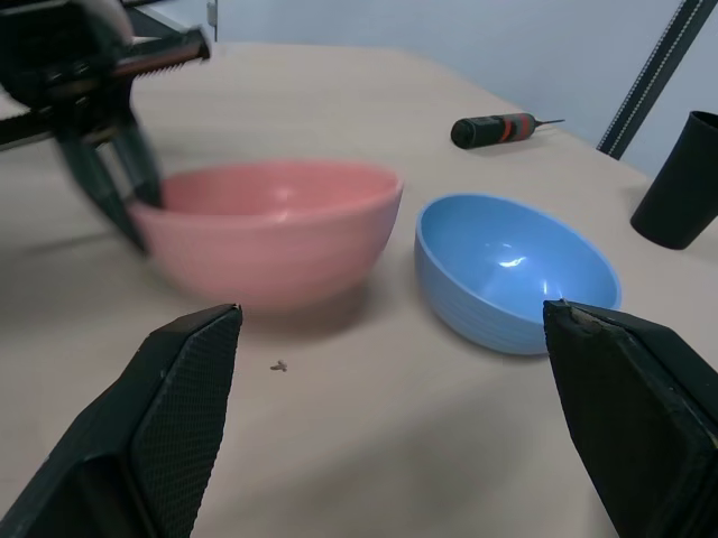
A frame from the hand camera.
Distance to the spot at pixel (600, 258) exceeds distance to the spot at pixel (30, 80) by how much?
[A] 1.2 inches
[B] 1.9 inches
[C] 4.2 inches
[D] 2.8 inches
Answer:
[C]
What's the distance from my viewpoint to the spot at pixel (22, 59)?
[A] 4.6 inches
[B] 6.9 inches
Answer:
[B]
The spot at pixel (185, 460) to the spot at pixel (642, 336), how far?
[A] 3.0 inches
[B] 1.5 inches
[C] 4.2 inches
[D] 2.1 inches
Answer:
[A]
Report the depth value at the spot at pixel (586, 396).
[A] 5.4 inches
[B] 15.7 inches
[C] 3.1 inches
[D] 9.2 inches
Answer:
[C]
